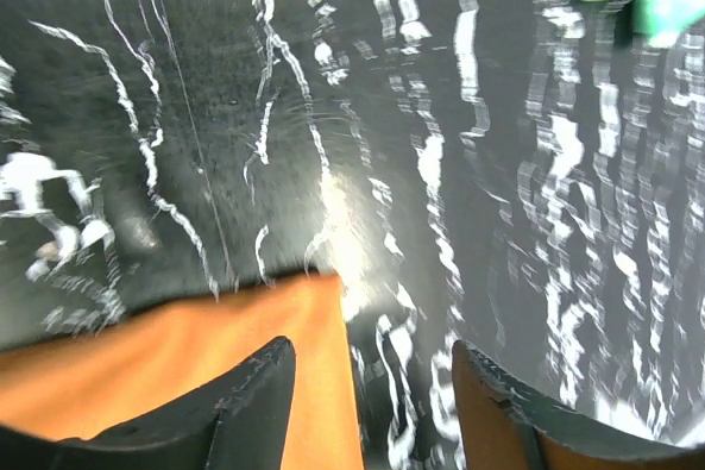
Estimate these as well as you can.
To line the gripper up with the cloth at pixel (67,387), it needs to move 12.6 centimeters to the left.
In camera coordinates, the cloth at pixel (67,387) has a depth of 18.6 centimeters.
